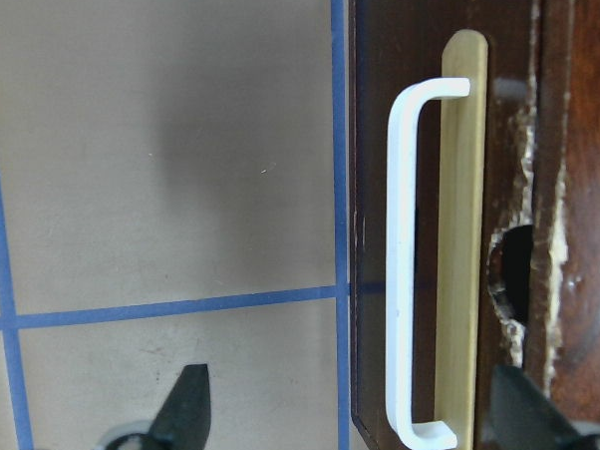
closer: the spot at (x=408, y=376) or the spot at (x=540, y=226) ... spot at (x=540, y=226)
d_depth(the spot at (x=453, y=372), the spot at (x=193, y=417)) (millimeters) ... 96
the spot at (x=193, y=417) distance from the spot at (x=560, y=151) (millimeters) ... 143
the spot at (x=560, y=151) distance to camera (millimeters) ... 158
